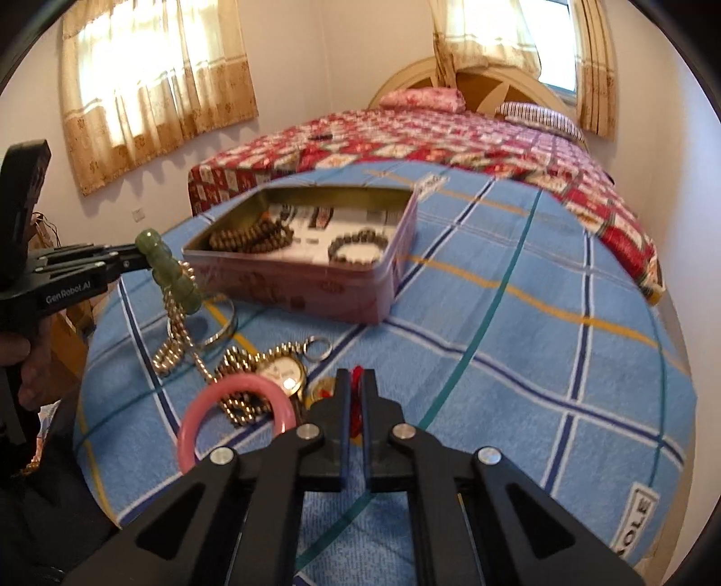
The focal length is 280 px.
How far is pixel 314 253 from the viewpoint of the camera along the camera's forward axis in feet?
0.882

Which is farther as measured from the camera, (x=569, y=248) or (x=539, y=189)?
(x=539, y=189)

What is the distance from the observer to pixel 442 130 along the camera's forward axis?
0.843m

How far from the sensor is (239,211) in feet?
0.966

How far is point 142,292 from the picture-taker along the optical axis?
242 millimetres

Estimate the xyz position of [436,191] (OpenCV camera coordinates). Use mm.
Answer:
(116, -160, 345)

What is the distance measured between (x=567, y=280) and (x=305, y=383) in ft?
0.773

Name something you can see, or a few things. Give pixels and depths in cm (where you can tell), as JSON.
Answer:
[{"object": "key ring", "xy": [317, 347]}, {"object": "gold watch", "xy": [283, 374], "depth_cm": 16.2}, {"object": "bead chain", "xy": [176, 333]}, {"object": "pink bangle", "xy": [235, 414]}, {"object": "jade bracelet", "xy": [173, 270]}, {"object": "cloth", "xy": [540, 360], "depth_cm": 14.6}]

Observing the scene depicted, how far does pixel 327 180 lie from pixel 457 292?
29.7 centimetres

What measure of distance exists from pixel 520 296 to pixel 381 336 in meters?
0.117

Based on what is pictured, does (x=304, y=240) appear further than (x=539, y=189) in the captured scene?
No

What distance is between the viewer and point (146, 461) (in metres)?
0.115

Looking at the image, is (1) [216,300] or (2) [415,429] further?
(1) [216,300]

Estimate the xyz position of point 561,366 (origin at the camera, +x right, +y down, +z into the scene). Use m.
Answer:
(0.137, 0.038, 0.139)

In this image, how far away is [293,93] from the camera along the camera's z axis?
6.374 feet

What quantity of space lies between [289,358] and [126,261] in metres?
0.140

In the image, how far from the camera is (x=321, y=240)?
0.937 feet

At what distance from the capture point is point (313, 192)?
304mm
